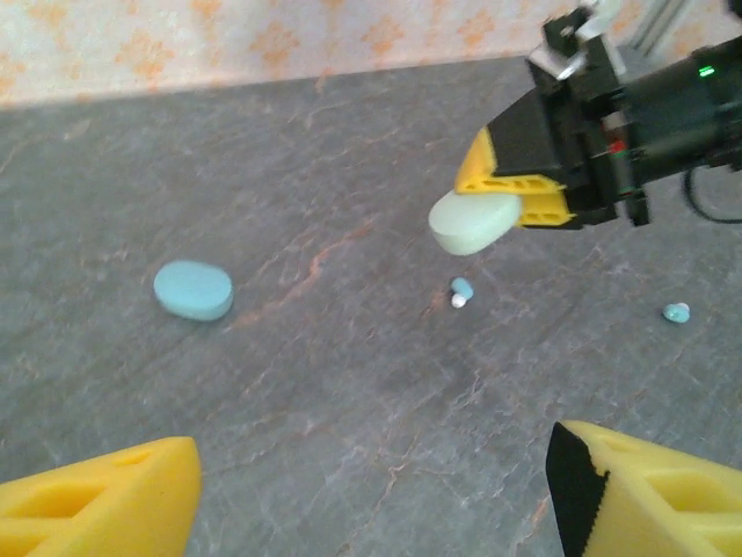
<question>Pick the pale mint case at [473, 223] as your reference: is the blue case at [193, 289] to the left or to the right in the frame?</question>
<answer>left</answer>
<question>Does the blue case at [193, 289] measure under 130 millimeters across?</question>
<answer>yes</answer>
